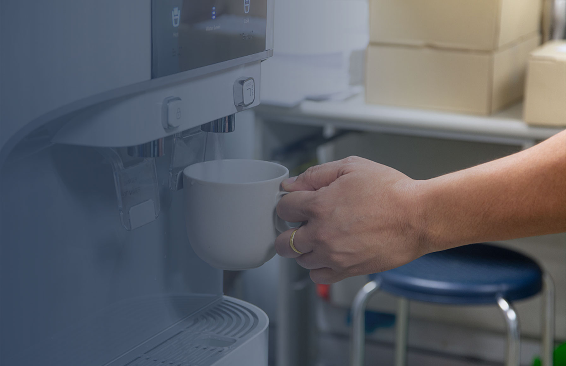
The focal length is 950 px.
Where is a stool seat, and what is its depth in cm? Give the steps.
Position in the image: (464, 275)
Opposite edges: (371, 279), (541, 273)
Size in the image = sqrt((541 - 371)^2 + (279 - 273)^2) = 170 px
Real size: about 27.7 cm
Distance = focal length * real size / size in the image = 950 * 27.7 / 170 = 154.8 cm
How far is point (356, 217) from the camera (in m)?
0.99
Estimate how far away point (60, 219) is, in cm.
86.2
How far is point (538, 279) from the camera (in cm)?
154.6
